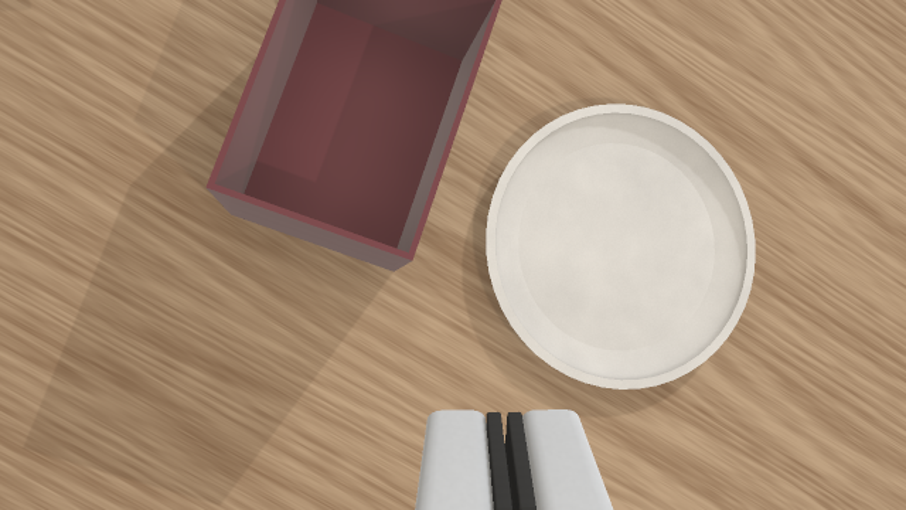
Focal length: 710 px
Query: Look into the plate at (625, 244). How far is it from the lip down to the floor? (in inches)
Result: roughly 0.3 inches
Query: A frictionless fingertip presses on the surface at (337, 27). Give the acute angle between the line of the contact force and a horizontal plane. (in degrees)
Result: roughly 90°
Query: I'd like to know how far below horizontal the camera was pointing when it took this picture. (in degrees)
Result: roughly 79°
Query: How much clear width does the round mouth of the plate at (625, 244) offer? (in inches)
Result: roughly 5.8 inches
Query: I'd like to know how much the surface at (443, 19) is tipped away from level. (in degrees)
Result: roughly 90°
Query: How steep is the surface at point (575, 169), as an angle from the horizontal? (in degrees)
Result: roughly 0°
